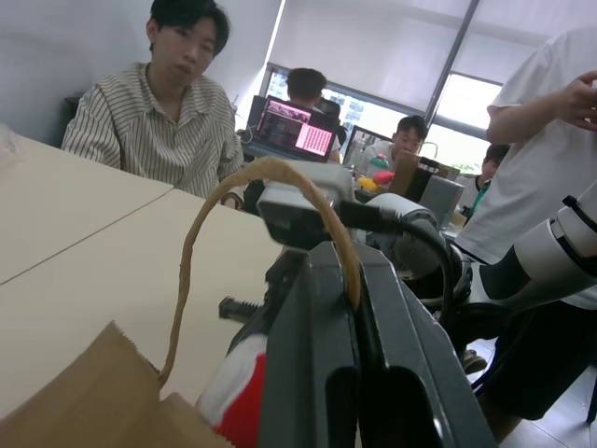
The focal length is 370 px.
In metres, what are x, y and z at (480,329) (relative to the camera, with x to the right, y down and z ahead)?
(0.164, 0.092, 0.331)

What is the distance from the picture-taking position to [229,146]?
43.65 inches

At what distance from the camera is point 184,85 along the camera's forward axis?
95.9 cm

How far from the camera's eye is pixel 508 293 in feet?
1.07

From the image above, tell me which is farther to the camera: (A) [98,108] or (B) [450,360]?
(A) [98,108]

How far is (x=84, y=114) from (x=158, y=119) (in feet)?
0.65

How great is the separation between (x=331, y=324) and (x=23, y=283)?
1.382 feet

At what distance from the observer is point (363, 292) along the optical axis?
0.07m

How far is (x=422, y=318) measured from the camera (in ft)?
0.22

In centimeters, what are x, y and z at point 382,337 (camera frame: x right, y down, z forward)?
(1.4, 1.8, 6.1)

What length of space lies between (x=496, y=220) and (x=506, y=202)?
5.2 cm

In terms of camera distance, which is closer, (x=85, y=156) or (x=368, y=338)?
(x=368, y=338)

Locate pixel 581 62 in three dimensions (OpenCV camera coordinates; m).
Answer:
(0.679, -0.399, 0.873)

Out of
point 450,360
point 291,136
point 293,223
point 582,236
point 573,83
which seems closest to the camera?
point 450,360

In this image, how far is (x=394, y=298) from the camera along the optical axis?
68 millimetres

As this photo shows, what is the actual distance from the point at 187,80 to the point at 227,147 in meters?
0.23

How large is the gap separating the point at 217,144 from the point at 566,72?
924mm

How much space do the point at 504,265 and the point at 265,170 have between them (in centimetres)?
32.4

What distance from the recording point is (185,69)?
0.91 metres

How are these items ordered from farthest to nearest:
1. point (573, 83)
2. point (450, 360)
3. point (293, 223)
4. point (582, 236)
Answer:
point (573, 83)
point (582, 236)
point (293, 223)
point (450, 360)

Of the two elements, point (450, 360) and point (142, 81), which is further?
point (142, 81)

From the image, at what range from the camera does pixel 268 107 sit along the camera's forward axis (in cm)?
129.0

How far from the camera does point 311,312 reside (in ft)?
0.21
